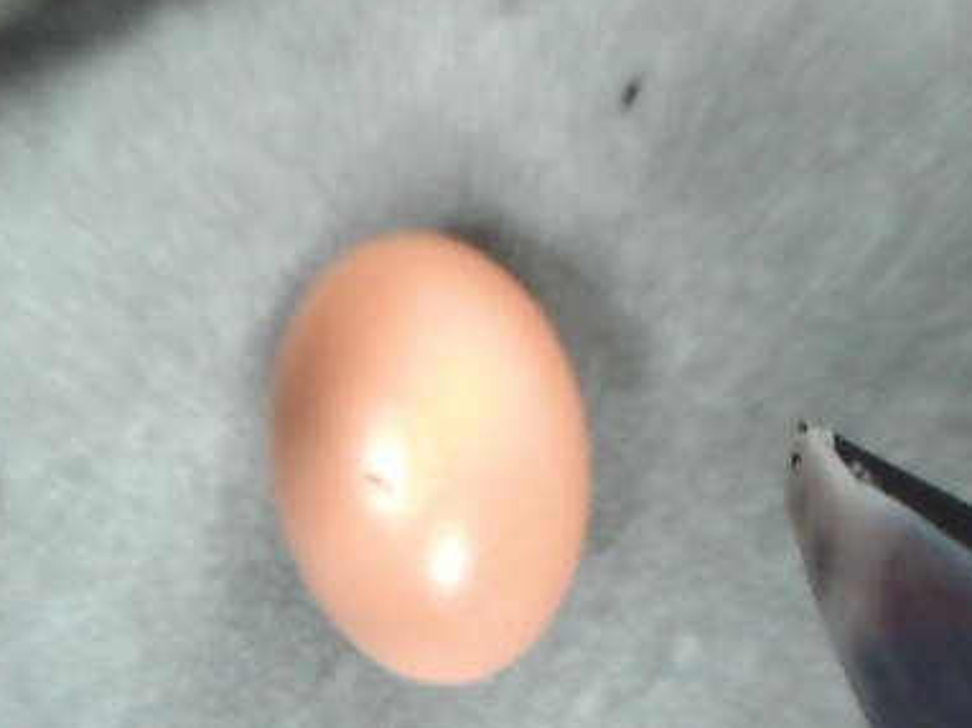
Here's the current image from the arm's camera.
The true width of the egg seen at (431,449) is 44 millimeters.
